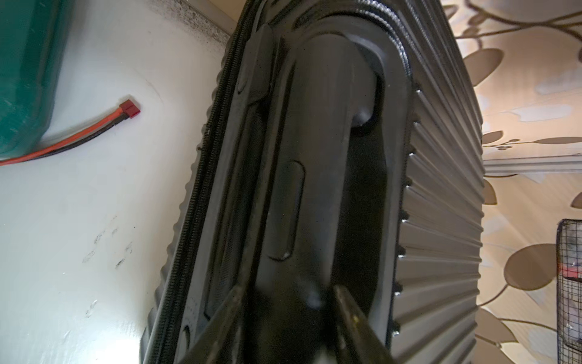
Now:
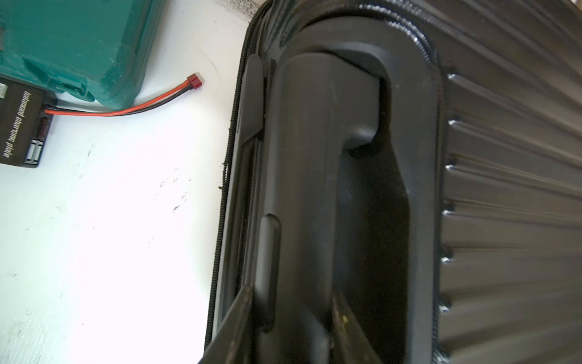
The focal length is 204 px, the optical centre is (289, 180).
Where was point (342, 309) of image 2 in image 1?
on the gripper
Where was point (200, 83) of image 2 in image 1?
[138, 111]
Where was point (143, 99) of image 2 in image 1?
[57, 135]
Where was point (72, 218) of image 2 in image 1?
out of view
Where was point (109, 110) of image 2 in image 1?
out of view
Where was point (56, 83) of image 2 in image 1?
out of view
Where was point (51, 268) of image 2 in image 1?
out of view
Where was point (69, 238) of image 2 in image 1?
out of view
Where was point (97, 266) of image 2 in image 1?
out of view
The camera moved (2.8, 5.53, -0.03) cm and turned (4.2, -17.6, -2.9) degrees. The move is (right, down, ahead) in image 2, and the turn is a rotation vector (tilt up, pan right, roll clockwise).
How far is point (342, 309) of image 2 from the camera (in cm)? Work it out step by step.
Match in image 1: it moves with the camera, so can't triangulate
Estimated depth ≈ 7.7 cm
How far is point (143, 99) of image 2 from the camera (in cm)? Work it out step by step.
Match in image 1: (57, 135)
Lens distortion: small
With the camera's turn undone = (57, 135) rotated by (-4.2, 17.6, 2.9) degrees = (169, 151)
Disparity in y = 151 − 99 = 52 px
Pixels from centre = 151 − 180 = -29 px
Depth = (focal length × move down − pixels from centre × move ahead) / disparity = (204 × 5.53 − (-29) × (-0.03)) / 52 = (1128.12 − 0.87) / 52 = 1127.25 / 52 = 21.7 cm
